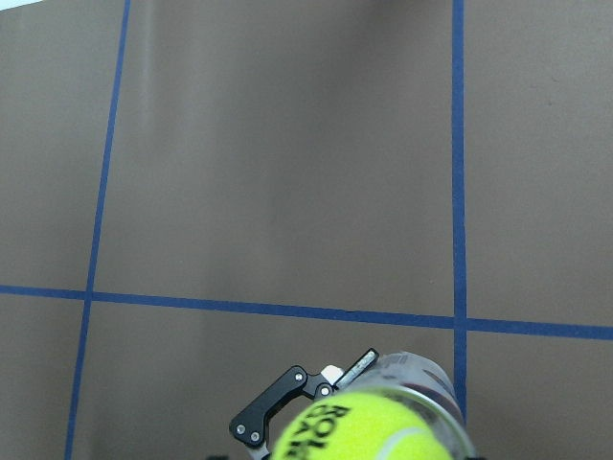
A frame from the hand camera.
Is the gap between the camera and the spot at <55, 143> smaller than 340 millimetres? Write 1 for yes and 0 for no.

0

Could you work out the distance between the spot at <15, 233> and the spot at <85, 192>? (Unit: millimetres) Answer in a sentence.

The spot at <15, 233> and the spot at <85, 192> are 118 millimetres apart.

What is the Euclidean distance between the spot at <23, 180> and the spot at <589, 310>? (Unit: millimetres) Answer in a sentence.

The real-world distance between the spot at <23, 180> and the spot at <589, 310> is approximately 640 millimetres.

